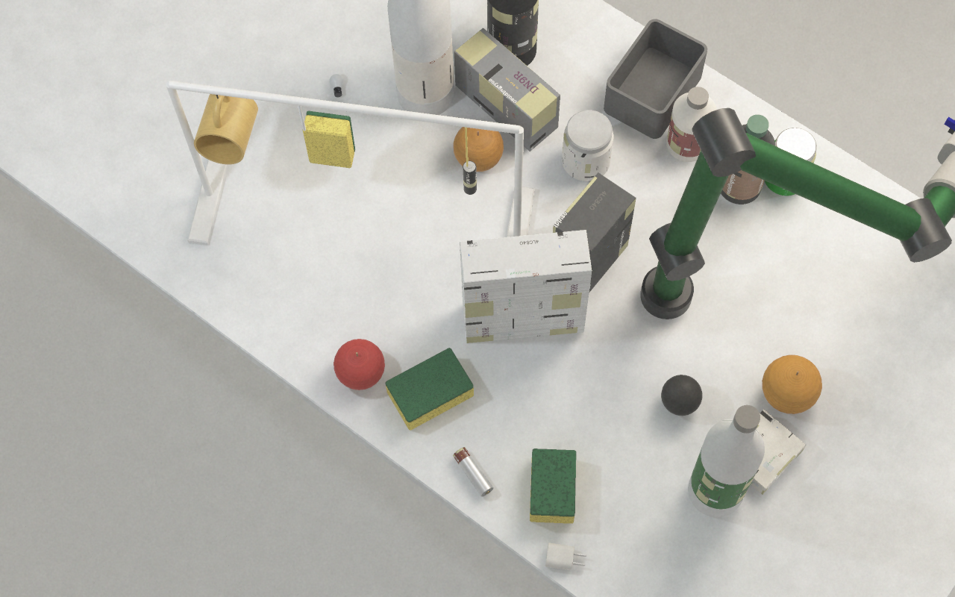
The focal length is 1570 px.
A string stretched from the battery near x=469, y=177 to the bulb near x=336, y=84 would measure 36 cm.
The battery near x=469, y=177 has a depth from the camera of 214 cm.
The image puts the charger near x=561, y=557 at a depth of 209 cm.
Looking through the camera, the bulb near x=336, y=84 is about 239 cm away.
From the camera's viewpoint, the farther of the box near x=506, y=88 and point x=680, y=0 is point x=680, y=0.
From where the picture was taken, point x=761, y=181 is about 228 cm away.
